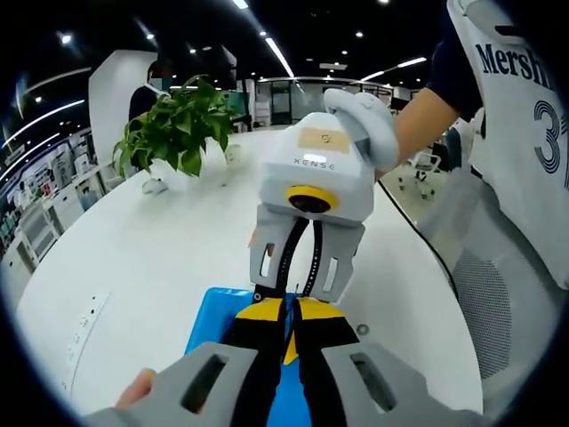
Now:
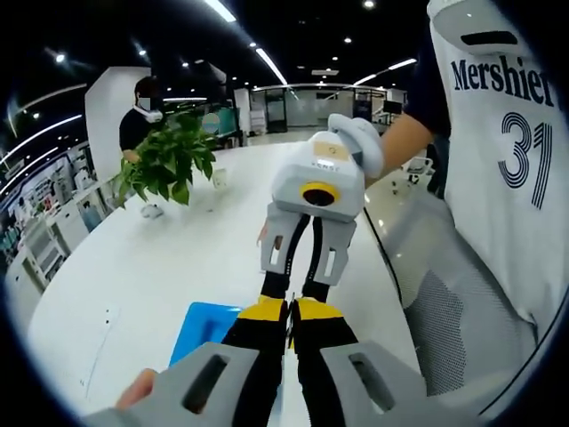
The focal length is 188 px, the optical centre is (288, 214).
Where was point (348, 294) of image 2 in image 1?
[399, 275]
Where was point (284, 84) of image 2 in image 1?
[290, 77]
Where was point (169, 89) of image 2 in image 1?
[174, 76]
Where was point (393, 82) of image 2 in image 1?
[400, 80]
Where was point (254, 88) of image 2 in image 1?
[260, 79]
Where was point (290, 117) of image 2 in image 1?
[295, 110]
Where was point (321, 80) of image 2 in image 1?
[328, 74]
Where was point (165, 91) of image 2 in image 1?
[172, 77]
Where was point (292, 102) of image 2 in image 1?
[297, 95]
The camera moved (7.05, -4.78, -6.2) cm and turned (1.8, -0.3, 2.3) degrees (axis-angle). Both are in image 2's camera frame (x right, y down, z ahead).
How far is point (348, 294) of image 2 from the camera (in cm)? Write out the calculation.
In image 1: (399, 275)
Lens distortion: too large to triangulate
Estimated depth ~ 30.3 cm
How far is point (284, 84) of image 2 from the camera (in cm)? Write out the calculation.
In image 1: (290, 77)
Lens distortion: too large to triangulate
Estimated depth ~ 535.7 cm
